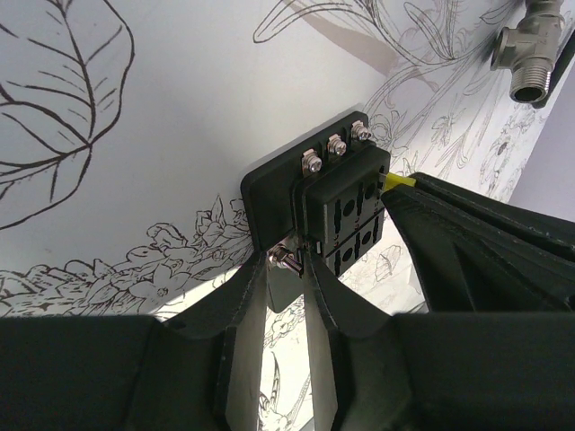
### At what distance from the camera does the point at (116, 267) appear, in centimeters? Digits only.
10.8

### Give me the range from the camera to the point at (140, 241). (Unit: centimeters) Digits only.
11.0

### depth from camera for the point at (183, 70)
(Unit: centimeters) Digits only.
9.5

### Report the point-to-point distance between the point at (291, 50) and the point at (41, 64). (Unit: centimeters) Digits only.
7.3

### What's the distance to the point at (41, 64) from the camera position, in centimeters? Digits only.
7.3

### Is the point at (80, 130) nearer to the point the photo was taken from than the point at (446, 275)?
yes

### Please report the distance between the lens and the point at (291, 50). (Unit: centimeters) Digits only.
11.8

